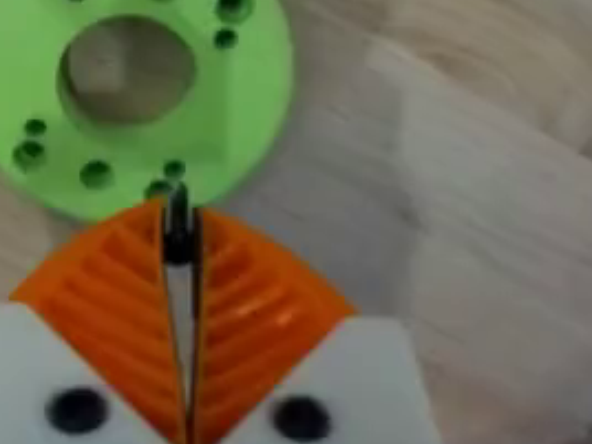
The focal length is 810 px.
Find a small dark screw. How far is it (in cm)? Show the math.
Pixel: (76, 411)
Opposite edges: (47, 410), (107, 410)
Size in the image = 107 - 47 = 60 px
Physical size: about 1.1 cm
Distance = focal length * physical size / size in the image = 810 * 1.1 / 60 = 14.9 cm
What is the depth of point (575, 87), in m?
0.246
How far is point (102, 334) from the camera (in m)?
0.168
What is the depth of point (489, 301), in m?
0.284
